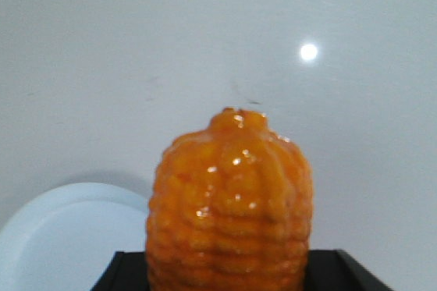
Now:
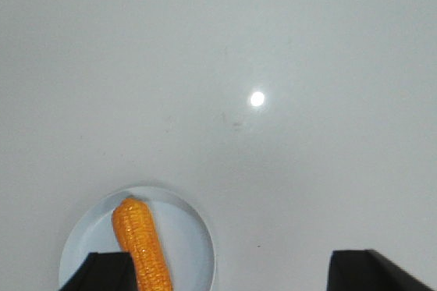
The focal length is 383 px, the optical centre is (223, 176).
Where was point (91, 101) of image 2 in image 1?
[53, 39]
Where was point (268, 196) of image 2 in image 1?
hidden
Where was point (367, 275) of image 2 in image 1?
on the gripper
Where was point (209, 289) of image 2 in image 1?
out of view
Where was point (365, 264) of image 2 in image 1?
on the gripper
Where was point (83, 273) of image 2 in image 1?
on the gripper
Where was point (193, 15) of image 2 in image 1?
out of view
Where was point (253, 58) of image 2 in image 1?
out of view
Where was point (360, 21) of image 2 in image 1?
out of view
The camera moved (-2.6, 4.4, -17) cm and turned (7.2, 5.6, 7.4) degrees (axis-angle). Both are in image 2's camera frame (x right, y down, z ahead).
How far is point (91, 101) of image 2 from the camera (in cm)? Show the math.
Match in image 1: (53, 39)
Lens distortion: small
With the camera's turn undone = (53, 39) rotated by (-7.2, -5.6, -7.4) degrees = (-1, 111)
Shift in x = -1 − 91 = -92 px
Pixels from centre = -1 − 223 = -224 px
Depth = (focal length × move right − pixels from centre × move ahead) ÷ shift = (383 × (-2.6) − (-224) × (-17)) ÷ (-92) = (-995.8 − 3808) ÷ (-92) = -4803.8 ÷ (-92) = 52.2 cm
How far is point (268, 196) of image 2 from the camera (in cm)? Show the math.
Match in image 1: hidden, so can't triangulate
Depth by eye ≈ 46.1 cm
